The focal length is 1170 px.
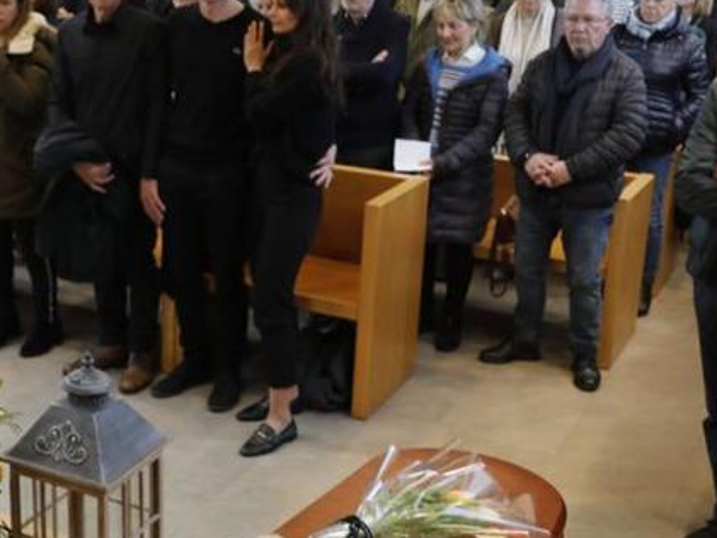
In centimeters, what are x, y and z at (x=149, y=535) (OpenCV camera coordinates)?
(-44, 56, 245)

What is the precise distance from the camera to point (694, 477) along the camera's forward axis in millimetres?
3907

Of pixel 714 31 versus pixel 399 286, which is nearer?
pixel 399 286

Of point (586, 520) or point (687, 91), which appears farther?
point (687, 91)

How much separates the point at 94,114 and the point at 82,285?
154 centimetres

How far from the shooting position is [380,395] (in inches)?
172

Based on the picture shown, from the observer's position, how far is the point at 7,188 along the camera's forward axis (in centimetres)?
447

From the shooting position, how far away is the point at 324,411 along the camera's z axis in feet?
14.1

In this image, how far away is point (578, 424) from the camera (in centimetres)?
427

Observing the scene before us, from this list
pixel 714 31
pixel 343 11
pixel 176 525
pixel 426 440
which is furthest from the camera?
pixel 714 31

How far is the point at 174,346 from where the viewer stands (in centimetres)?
450

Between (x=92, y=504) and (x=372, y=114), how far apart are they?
2311 millimetres

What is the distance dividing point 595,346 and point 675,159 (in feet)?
5.56

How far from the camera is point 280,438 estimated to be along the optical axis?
13.0 ft

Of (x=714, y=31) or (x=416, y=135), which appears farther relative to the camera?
(x=714, y=31)

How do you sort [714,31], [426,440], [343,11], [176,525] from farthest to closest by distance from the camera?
[714,31] → [343,11] → [426,440] → [176,525]

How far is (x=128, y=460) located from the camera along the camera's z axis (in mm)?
2210

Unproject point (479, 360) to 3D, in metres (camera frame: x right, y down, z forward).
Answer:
(0.50, 0.38, 4.84)

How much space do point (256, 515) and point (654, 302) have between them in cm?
286

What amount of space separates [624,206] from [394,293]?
1.05 m

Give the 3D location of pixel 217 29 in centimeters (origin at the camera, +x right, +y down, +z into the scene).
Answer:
(-47, -80, 388)

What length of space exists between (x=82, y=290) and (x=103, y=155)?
1.42 m

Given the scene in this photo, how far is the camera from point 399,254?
14.2 feet
